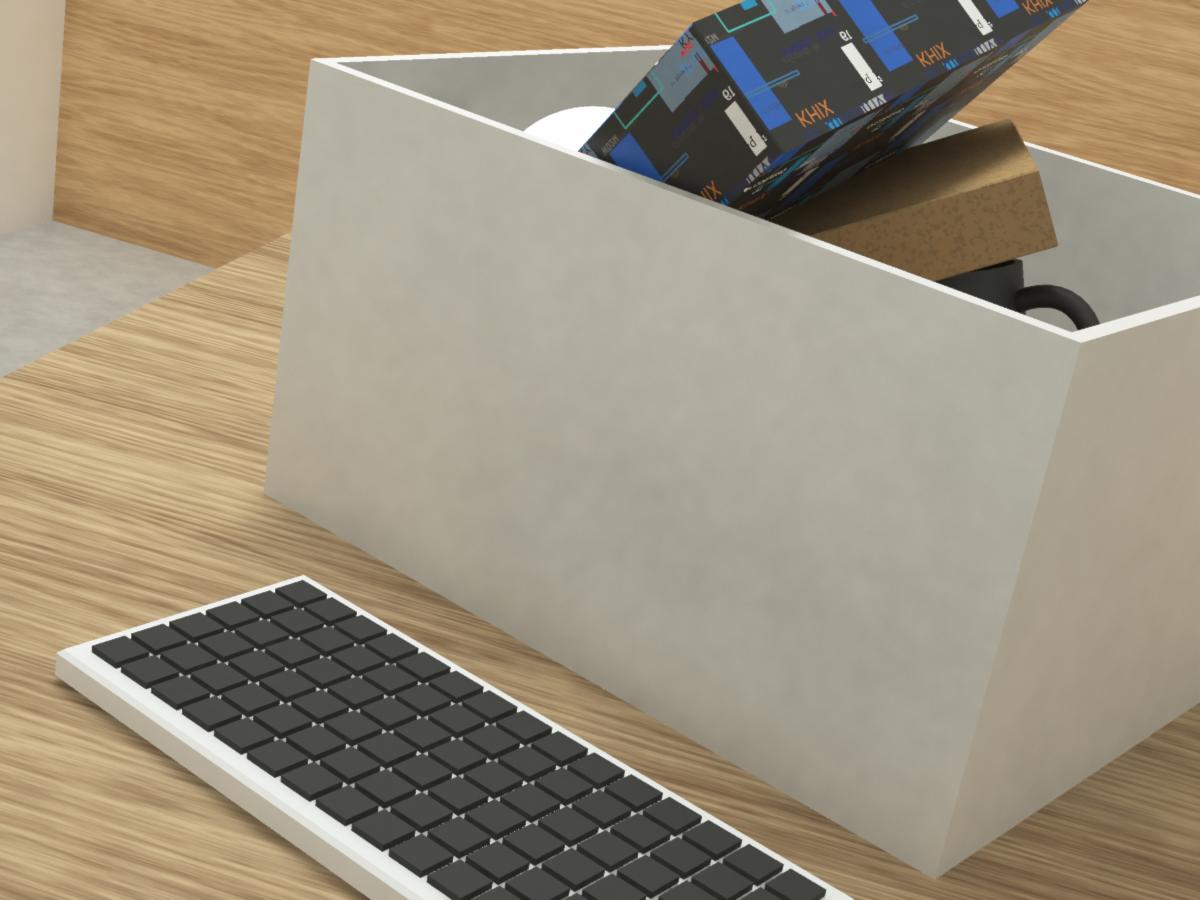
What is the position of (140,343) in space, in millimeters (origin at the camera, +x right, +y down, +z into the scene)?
(-271, -63, 1124)

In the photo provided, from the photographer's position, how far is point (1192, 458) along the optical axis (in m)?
0.779

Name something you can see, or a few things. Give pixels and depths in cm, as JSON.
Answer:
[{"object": "box", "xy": [811, 92], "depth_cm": 74.1}]

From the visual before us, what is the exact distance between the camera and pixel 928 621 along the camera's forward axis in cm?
71.2

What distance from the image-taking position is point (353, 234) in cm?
88.0

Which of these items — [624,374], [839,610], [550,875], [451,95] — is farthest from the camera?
[451,95]

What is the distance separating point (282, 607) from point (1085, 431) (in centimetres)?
34.3

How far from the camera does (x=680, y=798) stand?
0.729m

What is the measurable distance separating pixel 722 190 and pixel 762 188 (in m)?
0.022

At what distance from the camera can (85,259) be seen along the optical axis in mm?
4050

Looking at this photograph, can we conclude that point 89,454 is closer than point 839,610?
No

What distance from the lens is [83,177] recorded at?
4.198 meters

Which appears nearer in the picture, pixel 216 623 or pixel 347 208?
pixel 216 623

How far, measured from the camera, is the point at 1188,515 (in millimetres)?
801

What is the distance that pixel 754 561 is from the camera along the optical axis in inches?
29.97

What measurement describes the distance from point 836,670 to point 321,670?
20.6cm

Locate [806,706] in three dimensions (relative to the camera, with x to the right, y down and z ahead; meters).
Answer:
(0.082, 0.102, 0.757)

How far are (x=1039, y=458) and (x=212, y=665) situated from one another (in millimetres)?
331
